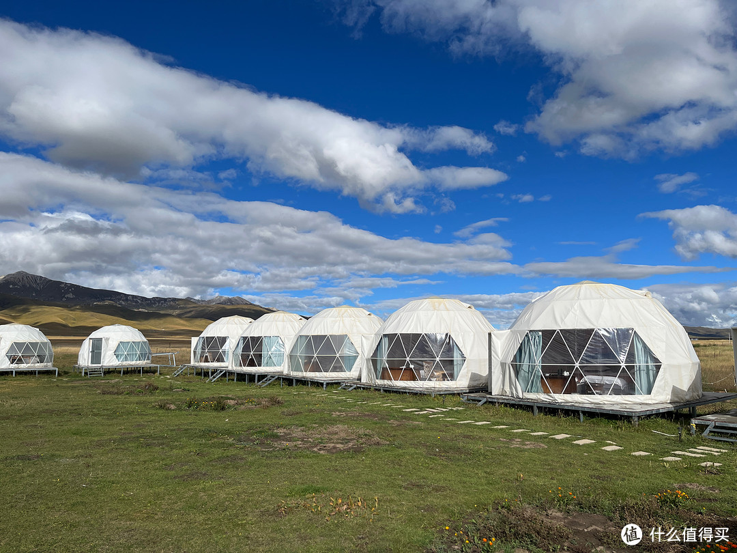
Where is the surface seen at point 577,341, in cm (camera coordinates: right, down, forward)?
(696, 217, 1571)

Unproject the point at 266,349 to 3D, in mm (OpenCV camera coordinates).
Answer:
(-6852, 4881, 31719)

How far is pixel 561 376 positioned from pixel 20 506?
14.6 metres

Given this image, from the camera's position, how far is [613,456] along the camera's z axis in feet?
32.6

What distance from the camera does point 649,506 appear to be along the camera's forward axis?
6324mm

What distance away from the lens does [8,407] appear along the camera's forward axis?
1747 centimetres

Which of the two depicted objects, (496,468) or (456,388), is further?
(456,388)

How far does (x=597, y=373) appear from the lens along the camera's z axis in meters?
15.2

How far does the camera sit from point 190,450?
10.4 m

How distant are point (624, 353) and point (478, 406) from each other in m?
5.06

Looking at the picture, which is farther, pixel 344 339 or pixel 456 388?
pixel 344 339

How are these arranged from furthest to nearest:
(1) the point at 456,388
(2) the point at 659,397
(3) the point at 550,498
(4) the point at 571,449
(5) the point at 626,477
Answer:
(1) the point at 456,388 > (2) the point at 659,397 > (4) the point at 571,449 > (5) the point at 626,477 > (3) the point at 550,498

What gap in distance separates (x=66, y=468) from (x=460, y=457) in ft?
25.1

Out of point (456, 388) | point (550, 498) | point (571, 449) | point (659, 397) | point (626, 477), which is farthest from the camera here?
point (456, 388)

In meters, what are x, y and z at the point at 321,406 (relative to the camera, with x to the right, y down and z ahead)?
(-1.76, 4.83, 17.55)

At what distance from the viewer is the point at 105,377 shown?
108ft

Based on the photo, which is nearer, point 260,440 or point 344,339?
point 260,440

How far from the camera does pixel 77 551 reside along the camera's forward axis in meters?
5.45

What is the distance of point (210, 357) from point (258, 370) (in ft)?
30.8

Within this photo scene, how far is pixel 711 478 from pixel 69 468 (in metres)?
11.7

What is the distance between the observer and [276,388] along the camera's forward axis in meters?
25.4

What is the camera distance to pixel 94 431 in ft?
41.7

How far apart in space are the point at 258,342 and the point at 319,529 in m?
27.0
